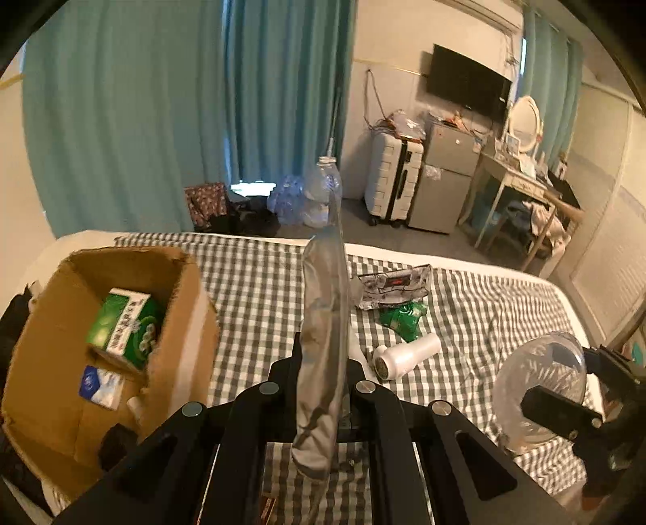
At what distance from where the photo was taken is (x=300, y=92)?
1.379m

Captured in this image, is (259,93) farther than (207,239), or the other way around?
(259,93)

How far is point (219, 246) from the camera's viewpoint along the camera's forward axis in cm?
42.3

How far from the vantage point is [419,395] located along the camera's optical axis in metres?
0.273

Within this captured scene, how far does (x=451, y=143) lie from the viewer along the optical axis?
3.910ft

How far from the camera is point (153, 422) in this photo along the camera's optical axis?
12.8cm

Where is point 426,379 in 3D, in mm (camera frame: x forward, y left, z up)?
(291, -148, -142)

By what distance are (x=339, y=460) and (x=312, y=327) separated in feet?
0.772

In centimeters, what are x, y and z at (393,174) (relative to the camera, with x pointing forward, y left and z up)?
(137.3, -46.3, 60.6)

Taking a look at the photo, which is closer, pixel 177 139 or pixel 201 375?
pixel 201 375

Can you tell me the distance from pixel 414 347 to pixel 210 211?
1409 millimetres

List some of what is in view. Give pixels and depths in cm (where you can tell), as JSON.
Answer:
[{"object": "blue-and-white packet", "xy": [99, 386]}, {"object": "green wrapper", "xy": [404, 317], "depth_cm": 34.3}, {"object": "green carton", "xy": [125, 323], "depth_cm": 22.0}, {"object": "checked bedcover", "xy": [485, 307], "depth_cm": 37.7}, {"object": "patterned pouch", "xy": [394, 285], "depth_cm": 34.2}, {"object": "cardboard box", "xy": [53, 364]}]

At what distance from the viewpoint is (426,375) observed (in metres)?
0.295

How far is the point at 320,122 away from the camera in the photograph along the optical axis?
1.532 m

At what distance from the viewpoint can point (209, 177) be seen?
147.6cm

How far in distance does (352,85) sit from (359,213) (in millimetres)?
933

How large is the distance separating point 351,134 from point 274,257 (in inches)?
59.10

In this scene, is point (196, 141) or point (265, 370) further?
point (196, 141)
